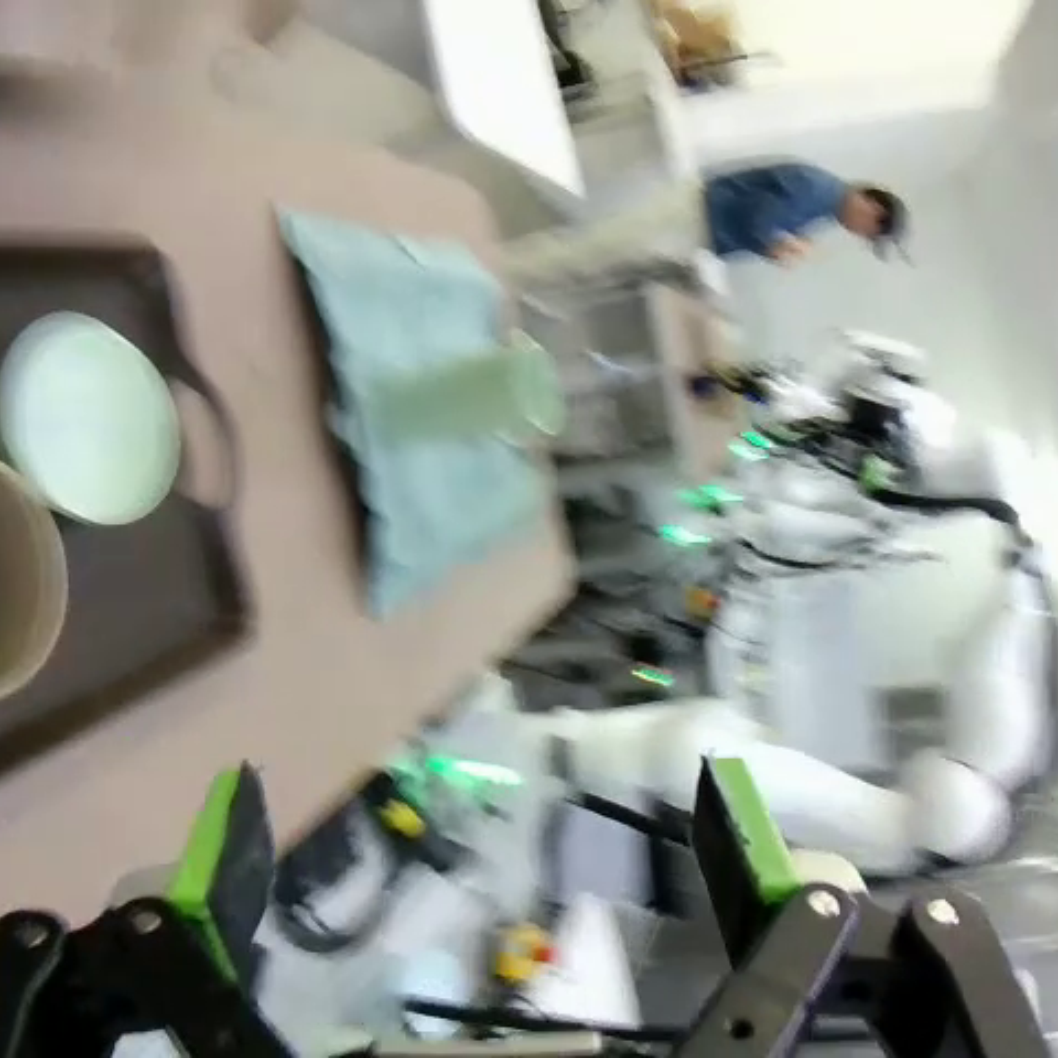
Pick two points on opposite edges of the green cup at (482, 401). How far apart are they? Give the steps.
Actual span ≈ 17.4 cm
Edge pixels: (388, 436), (556, 375)
Span in pixels = √((556 − 388)² + (436 − 375)²) = 179 px
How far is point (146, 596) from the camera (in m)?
0.481
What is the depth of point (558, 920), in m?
1.230
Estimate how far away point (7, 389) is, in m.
0.341
